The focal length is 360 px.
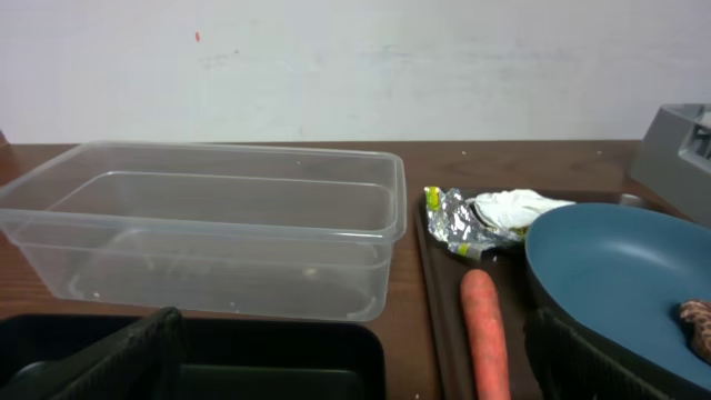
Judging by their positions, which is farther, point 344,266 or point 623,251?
point 623,251

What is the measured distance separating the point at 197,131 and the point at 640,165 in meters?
0.679

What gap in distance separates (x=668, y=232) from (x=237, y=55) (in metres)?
0.575

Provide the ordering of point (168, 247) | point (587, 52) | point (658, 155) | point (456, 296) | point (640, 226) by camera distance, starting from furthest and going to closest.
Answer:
1. point (587, 52)
2. point (658, 155)
3. point (640, 226)
4. point (456, 296)
5. point (168, 247)

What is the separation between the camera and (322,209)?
37.9cm

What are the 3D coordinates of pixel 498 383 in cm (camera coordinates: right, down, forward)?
(9.1, 11.9, 23.3)

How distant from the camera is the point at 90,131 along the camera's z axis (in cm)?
59.6

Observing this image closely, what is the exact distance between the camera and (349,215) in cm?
38.1

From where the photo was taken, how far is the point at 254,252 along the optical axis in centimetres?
25.8

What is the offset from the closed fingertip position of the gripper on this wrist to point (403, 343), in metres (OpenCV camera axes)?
(0.036, 0.078, 0.185)

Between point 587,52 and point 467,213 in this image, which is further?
point 587,52

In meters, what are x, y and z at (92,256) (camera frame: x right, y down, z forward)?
(-0.204, 0.043, 0.274)

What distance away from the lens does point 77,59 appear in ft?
1.760

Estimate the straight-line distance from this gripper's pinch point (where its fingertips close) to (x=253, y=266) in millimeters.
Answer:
189

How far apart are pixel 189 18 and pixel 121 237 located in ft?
1.280

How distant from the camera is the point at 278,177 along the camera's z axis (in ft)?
1.196

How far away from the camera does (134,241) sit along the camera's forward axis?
0.852 feet

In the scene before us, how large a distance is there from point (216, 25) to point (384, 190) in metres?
0.377

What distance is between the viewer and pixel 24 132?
59.4cm

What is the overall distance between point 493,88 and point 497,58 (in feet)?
0.152

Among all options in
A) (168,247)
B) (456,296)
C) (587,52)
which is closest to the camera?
(168,247)

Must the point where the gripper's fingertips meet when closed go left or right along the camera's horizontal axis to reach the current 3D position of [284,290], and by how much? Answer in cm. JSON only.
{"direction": "left", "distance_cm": 5.6}

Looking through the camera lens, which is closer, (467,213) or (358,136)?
(467,213)

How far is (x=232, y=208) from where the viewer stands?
387mm

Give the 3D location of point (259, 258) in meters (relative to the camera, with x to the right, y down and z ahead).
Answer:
(-0.072, 0.042, 0.261)

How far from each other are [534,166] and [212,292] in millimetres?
481

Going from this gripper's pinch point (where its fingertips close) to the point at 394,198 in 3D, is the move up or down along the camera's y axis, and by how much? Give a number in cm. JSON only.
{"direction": "up", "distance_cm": 3.5}
